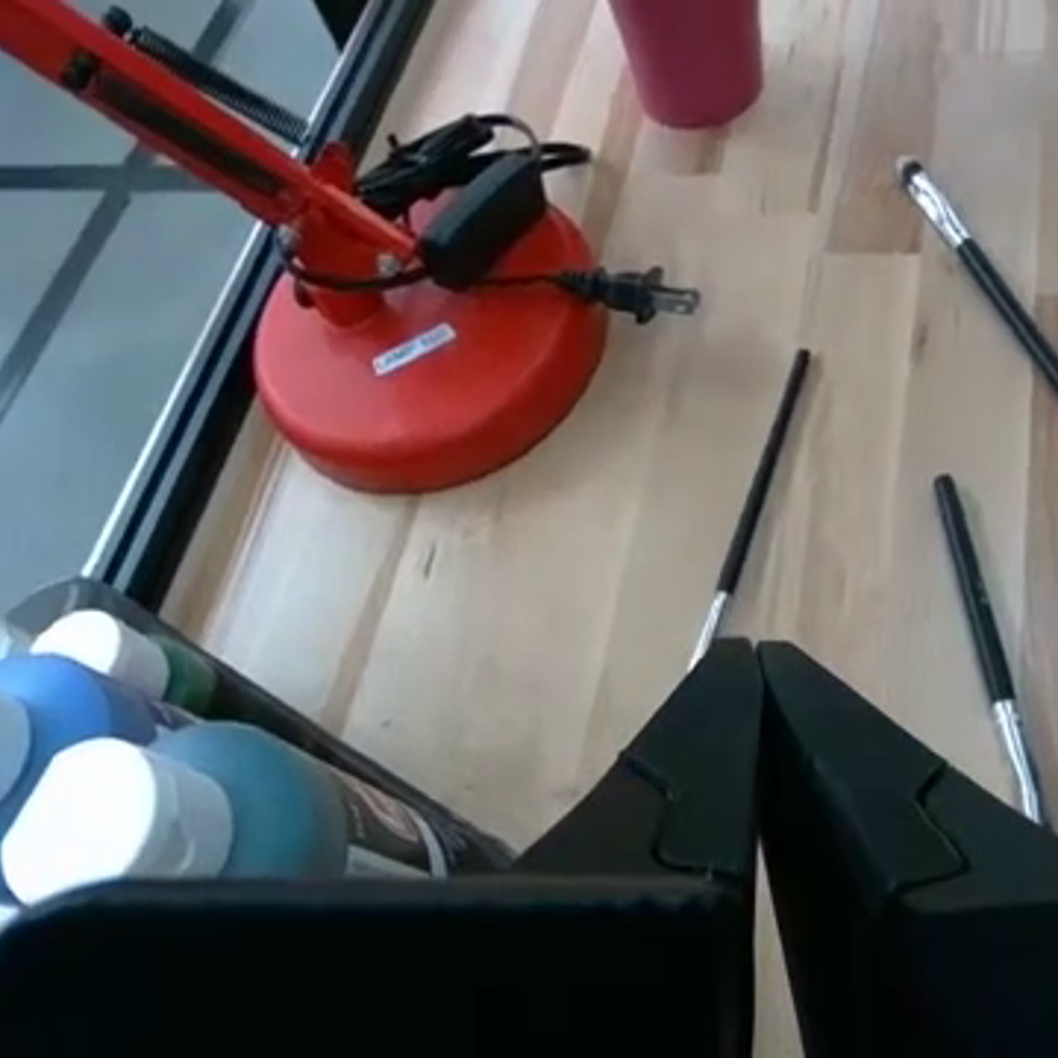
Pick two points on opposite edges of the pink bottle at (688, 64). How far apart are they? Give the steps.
Physical span: about 5.9 cm
Edge pixels: (630, 64), (762, 64)
Apparent span = 762 - 630 = 132 px
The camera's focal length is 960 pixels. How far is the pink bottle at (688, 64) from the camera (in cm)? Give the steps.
Depth = focal length * physical span / apparent span = 960 * 5.9 / 132 = 42.9 cm
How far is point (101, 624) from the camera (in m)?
0.246
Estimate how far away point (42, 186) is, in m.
1.958
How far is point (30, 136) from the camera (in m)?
2.052
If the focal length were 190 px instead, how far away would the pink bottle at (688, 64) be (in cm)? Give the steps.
Depth = focal length * physical span / apparent span = 190 * 5.9 / 132 = 8.5 cm
